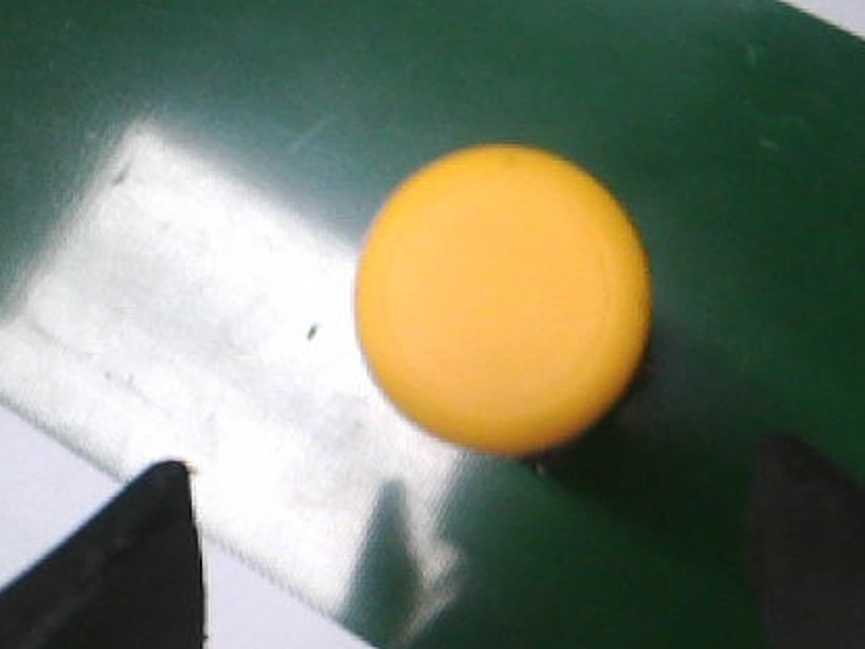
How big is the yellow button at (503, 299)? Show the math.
Physical span ≈ 3.8 cm
Opposite edges: (462, 442), (547, 152)
Span in the image = √((547 - 462)² + (442 - 152)²) = 302 px
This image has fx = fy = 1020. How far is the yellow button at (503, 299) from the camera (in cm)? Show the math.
Depth = focal length · physical span / span in the image = 1020 · 3.8 / 302 = 12.8 cm
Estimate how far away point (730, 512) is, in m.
0.191
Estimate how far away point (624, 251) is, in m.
0.127
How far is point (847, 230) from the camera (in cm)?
19.9
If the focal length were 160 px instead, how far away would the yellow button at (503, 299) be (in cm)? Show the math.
Depth = focal length · physical span / span in the image = 160 · 3.8 / 302 = 2.0 cm
